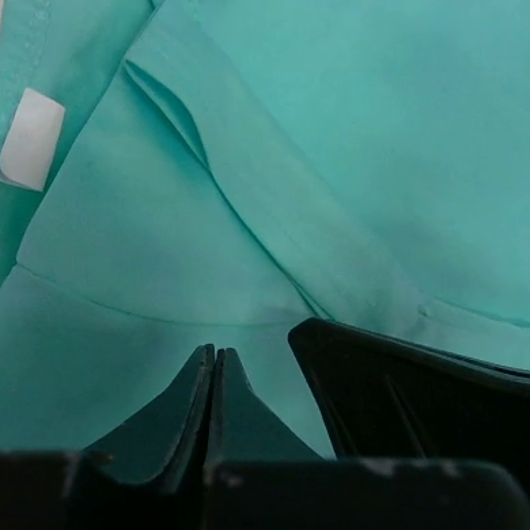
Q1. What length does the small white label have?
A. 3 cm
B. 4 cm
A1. A. 3 cm

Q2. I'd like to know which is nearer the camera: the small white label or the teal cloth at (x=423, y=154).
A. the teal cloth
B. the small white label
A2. B. the small white label

